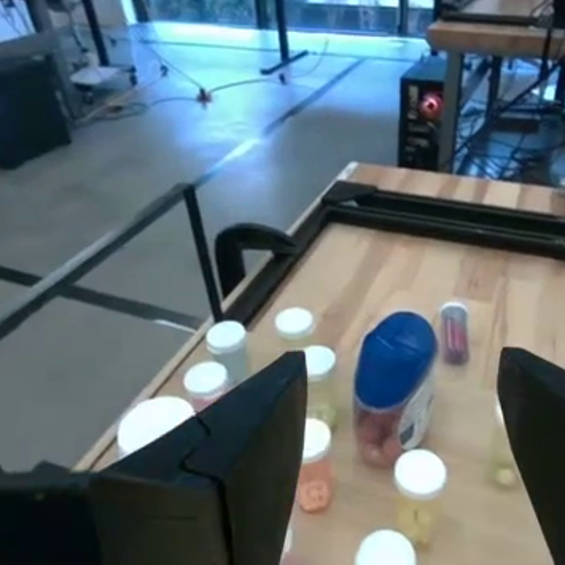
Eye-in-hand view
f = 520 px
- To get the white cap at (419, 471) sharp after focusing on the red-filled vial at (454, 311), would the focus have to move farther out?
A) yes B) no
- B) no
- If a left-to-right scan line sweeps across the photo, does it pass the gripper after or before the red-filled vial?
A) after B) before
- B) before
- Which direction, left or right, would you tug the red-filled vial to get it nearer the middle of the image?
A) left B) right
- A) left
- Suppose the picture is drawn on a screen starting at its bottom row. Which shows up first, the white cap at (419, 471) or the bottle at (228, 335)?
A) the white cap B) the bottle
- A) the white cap
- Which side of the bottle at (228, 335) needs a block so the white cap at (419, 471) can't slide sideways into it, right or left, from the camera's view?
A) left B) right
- B) right
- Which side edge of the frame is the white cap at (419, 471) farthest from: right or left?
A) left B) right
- A) left
